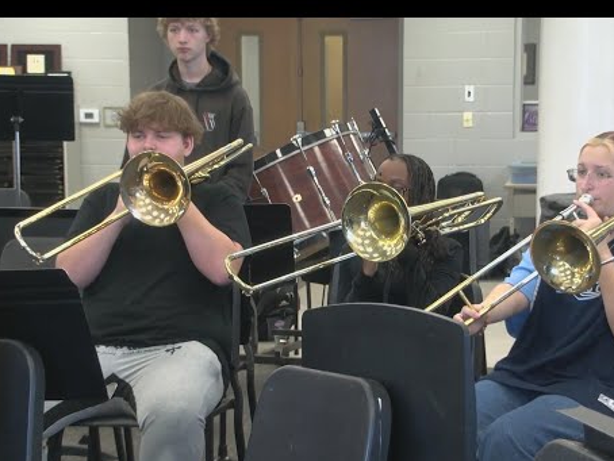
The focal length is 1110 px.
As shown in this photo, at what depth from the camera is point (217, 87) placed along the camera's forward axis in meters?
4.14

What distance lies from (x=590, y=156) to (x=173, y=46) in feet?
5.81

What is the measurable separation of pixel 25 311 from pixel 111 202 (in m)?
0.85

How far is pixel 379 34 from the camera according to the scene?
916 centimetres

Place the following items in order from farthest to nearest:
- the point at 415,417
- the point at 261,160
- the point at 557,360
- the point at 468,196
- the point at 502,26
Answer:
1. the point at 502,26
2. the point at 261,160
3. the point at 468,196
4. the point at 557,360
5. the point at 415,417

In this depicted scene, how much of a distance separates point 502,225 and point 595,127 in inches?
104

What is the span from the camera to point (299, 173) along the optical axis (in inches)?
180

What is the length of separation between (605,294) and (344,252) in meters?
1.23

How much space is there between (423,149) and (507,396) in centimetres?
609

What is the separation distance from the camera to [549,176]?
613 centimetres

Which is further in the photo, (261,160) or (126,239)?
(261,160)

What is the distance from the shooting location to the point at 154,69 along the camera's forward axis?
30.3 feet

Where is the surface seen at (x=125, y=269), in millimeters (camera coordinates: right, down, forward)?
(-519, 112, 3173)

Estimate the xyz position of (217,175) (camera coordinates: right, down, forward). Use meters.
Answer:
(-0.33, -0.20, 4.05)

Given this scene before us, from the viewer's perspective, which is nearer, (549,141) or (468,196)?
(468,196)

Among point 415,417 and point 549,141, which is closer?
point 415,417

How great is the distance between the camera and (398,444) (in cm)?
213

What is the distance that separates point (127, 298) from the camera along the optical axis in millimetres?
3143

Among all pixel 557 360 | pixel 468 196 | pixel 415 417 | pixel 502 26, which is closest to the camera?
pixel 415 417

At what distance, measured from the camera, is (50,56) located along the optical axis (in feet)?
28.7

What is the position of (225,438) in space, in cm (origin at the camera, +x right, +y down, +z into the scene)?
(-29, 74, 391)

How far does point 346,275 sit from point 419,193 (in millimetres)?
331

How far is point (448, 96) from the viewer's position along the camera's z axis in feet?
28.5
